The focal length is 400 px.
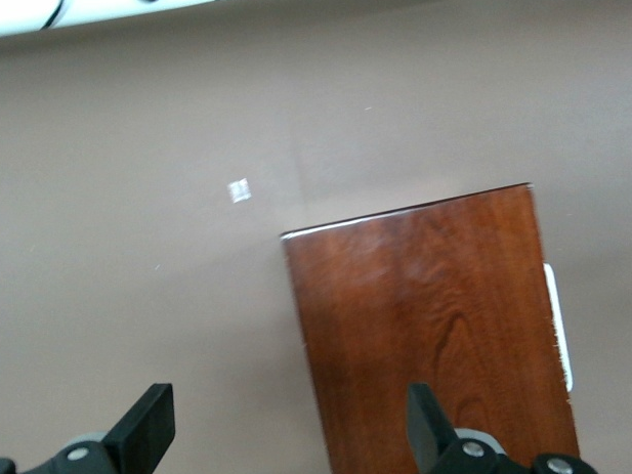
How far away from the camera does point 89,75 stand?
22.70 inches

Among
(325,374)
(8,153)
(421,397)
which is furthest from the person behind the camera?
(8,153)

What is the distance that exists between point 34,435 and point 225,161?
1.630 feet

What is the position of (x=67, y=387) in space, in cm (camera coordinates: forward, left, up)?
(58.1, 37.0, -22.4)

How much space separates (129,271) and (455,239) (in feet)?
1.50

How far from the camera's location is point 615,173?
61.5 centimetres

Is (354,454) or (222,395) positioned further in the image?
(222,395)

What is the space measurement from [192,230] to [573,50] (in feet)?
2.10

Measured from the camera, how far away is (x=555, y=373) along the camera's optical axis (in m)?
0.40

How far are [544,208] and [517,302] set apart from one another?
28.4 centimetres

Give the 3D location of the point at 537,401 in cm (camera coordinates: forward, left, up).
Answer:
(39.9, -22.6, -16.8)

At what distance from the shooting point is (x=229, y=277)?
1.938 feet

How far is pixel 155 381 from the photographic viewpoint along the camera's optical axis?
0.59 m

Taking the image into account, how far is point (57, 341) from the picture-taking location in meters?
0.58

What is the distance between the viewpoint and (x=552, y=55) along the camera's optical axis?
608 mm

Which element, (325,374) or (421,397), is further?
(325,374)

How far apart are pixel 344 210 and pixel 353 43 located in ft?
0.82

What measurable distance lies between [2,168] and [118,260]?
0.696 feet

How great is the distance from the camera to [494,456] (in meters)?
0.10

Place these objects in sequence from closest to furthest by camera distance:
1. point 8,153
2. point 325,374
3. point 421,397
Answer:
point 421,397, point 325,374, point 8,153

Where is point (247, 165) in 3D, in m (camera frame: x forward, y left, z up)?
(0.589, 0.102, 0.106)

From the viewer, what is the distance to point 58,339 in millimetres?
580

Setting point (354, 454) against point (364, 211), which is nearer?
point (354, 454)
